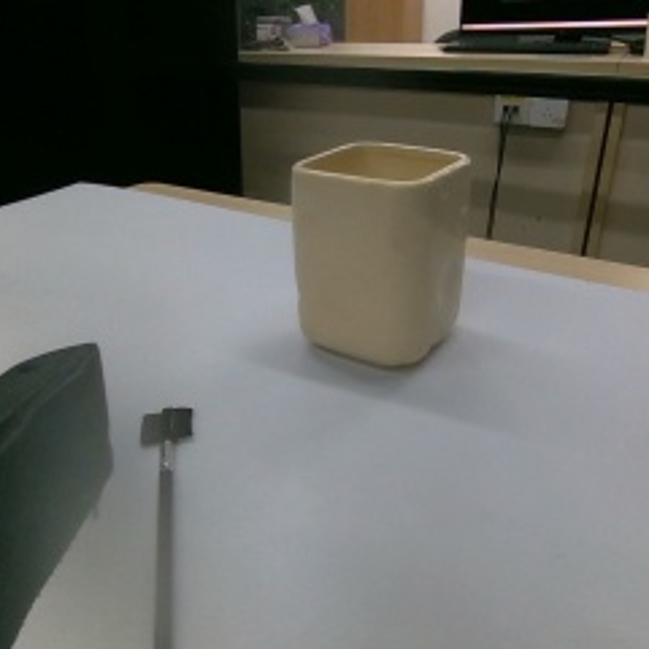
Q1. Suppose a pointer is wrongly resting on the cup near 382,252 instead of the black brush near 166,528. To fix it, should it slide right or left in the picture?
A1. Left.

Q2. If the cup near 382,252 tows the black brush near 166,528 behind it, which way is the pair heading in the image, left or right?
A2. Right.

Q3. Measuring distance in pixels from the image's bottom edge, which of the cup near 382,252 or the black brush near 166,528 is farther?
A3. The cup.

